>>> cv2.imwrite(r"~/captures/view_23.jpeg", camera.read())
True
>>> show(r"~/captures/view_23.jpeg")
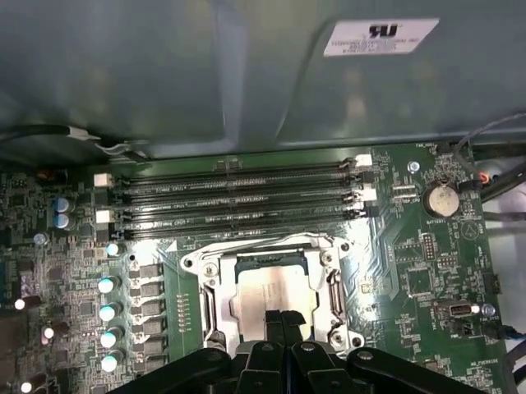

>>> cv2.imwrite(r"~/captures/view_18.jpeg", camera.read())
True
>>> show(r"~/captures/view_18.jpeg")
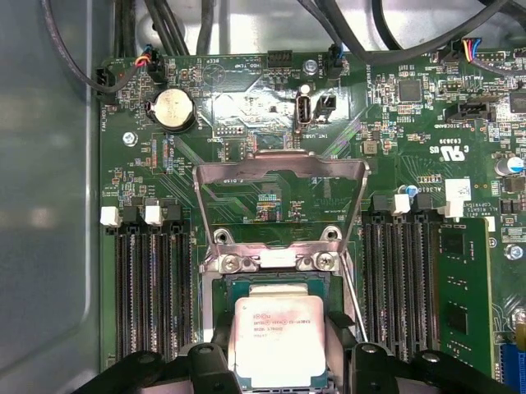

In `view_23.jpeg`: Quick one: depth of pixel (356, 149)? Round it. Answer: Along the camera's viewing axis, pixel (356, 149) is 21 centimeters out.
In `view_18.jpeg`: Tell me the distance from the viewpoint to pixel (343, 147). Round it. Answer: Pixel (343, 147) appears at a camera distance of 17 centimeters.
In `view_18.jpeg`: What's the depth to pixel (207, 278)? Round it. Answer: In camera coordinates, pixel (207, 278) has a depth of 16 centimeters.
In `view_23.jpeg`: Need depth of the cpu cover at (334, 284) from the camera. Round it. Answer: The camera is separated from the cpu cover at (334, 284) by 19 centimeters.
